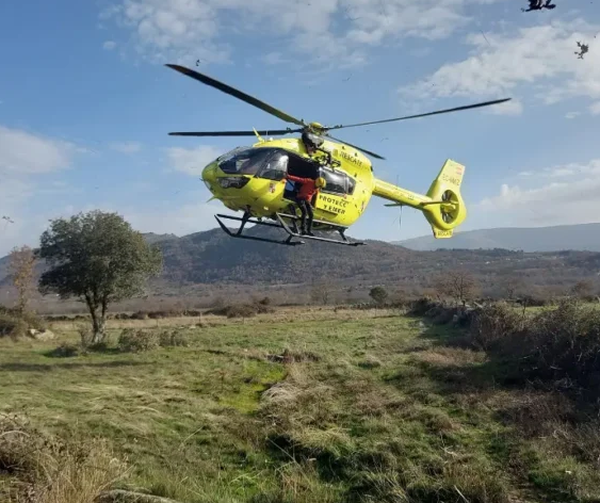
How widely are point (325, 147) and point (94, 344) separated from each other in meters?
17.5

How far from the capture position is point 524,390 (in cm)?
1374

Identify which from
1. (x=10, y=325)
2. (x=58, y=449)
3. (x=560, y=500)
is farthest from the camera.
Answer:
(x=10, y=325)

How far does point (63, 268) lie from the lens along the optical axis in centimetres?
2660

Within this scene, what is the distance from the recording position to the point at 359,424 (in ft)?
38.3

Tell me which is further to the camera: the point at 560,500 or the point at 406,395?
the point at 406,395

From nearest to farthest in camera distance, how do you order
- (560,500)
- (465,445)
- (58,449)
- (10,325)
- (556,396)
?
(58,449), (560,500), (465,445), (556,396), (10,325)

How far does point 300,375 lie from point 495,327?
31.3ft

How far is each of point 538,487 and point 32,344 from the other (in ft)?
96.5

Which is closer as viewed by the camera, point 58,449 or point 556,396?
point 58,449

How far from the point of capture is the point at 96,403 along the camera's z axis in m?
13.5

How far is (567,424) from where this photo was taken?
10.6 metres

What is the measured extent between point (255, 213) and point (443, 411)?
25.3 feet

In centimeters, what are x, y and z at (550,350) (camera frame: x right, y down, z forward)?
(781, 306, 1580)

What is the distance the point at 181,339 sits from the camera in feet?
92.7

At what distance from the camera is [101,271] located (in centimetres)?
2640

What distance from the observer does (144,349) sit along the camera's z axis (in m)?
25.3

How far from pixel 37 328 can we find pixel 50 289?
381 inches

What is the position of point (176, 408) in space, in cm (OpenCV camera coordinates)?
(-331, 419, 1352)

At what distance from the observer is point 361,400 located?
13.6 m

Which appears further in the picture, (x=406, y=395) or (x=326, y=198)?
(x=326, y=198)

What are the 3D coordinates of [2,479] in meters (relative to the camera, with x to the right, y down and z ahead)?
(-2.72, 2.08, 4.64)

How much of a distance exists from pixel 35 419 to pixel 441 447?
8537 millimetres
